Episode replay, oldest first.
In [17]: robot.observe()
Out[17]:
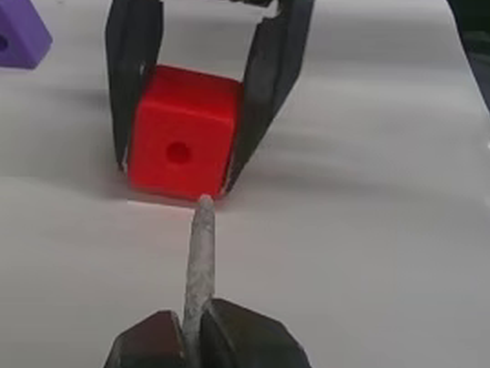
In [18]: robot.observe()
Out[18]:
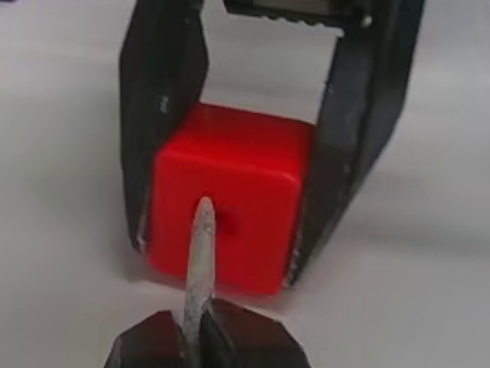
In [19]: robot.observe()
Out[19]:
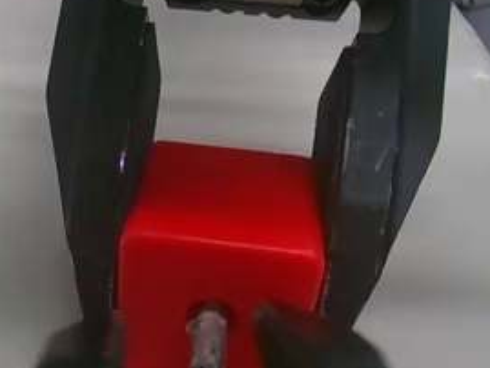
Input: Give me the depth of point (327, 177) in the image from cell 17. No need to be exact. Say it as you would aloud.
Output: two hundred fifty-one millimetres
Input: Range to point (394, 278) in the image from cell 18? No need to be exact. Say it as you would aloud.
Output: one hundred sixty-nine millimetres
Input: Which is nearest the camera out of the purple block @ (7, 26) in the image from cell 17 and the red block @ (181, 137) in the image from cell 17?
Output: the red block
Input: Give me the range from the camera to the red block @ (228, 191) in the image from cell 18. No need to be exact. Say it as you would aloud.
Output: one hundred forty-five millimetres
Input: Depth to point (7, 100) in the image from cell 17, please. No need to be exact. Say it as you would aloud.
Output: two hundred seventy-six millimetres
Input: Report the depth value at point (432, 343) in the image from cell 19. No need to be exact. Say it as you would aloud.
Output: one hundred thirty-five millimetres
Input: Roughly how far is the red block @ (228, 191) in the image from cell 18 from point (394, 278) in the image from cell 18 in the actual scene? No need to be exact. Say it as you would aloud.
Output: forty-eight millimetres
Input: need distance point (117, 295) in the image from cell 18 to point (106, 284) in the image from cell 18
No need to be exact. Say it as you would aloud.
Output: four millimetres
